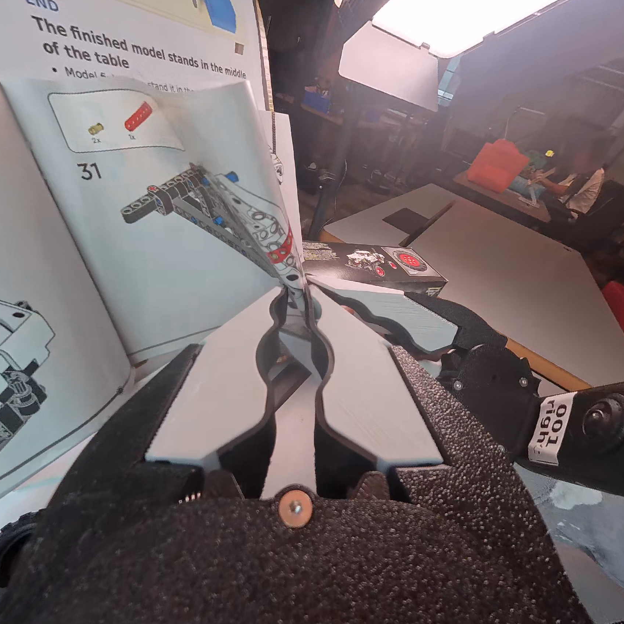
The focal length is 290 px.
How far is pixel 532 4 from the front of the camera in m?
0.356

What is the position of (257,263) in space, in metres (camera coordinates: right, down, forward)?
(-0.038, -0.033, 0.203)

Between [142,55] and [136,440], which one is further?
[142,55]

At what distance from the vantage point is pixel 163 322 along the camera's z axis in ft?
0.546

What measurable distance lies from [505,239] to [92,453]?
1.425 m

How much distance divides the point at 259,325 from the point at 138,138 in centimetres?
12.0

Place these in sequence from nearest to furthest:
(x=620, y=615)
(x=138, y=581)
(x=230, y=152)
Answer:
(x=138, y=581) → (x=230, y=152) → (x=620, y=615)

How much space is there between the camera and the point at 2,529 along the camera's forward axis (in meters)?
0.187

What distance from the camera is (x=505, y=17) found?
0.377 metres

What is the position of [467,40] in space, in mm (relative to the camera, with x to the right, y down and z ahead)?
(211, -371, 424)

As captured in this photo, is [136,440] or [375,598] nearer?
[375,598]

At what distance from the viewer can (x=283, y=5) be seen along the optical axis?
327.6 centimetres

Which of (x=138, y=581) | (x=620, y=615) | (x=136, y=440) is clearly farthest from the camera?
(x=620, y=615)

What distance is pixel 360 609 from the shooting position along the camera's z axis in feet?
0.132

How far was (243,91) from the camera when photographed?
13.6cm

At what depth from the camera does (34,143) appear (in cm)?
11.2

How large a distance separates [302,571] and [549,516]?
288 millimetres

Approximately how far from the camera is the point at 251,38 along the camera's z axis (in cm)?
20.0

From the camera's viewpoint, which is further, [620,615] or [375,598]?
[620,615]

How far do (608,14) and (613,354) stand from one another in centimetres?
66.5

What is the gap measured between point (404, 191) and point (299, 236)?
3893mm

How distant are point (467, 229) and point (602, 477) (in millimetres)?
1155

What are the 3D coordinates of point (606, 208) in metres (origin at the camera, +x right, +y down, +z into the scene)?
(2.751, -0.969, 2.930)
